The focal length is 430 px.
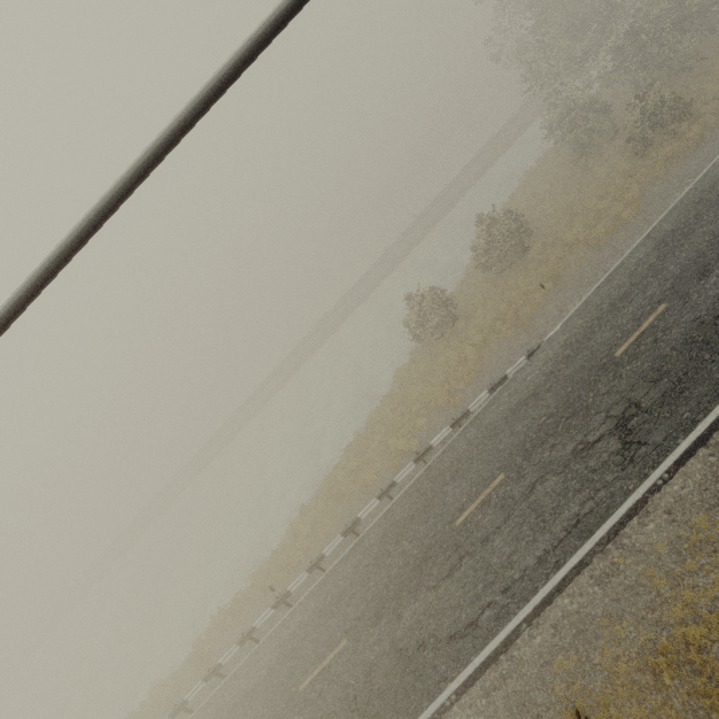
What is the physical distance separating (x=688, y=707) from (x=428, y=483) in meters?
9.66

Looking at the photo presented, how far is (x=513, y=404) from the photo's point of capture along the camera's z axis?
15.3 meters

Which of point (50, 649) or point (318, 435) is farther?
point (50, 649)

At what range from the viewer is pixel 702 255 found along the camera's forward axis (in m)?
13.3

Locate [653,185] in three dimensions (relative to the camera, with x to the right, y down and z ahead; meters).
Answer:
(13.06, -7.64, 18.63)

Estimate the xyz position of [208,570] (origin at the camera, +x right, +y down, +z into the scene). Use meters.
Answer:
(-9.69, 13.73, 27.71)

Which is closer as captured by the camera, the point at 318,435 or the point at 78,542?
the point at 318,435

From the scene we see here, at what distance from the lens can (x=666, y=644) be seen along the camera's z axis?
7.52 metres

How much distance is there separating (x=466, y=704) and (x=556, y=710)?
2.26 metres

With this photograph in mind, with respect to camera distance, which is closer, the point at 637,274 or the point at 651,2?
the point at 637,274

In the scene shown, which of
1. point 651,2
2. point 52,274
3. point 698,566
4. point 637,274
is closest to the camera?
point 52,274

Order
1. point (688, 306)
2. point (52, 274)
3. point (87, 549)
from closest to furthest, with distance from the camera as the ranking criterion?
point (52, 274) < point (688, 306) < point (87, 549)

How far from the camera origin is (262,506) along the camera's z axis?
2824cm

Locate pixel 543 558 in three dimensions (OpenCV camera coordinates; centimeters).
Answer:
(473, 512, 1044)

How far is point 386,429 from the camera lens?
21518 millimetres

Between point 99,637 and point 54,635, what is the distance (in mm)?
16890

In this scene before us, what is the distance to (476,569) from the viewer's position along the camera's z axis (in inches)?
459
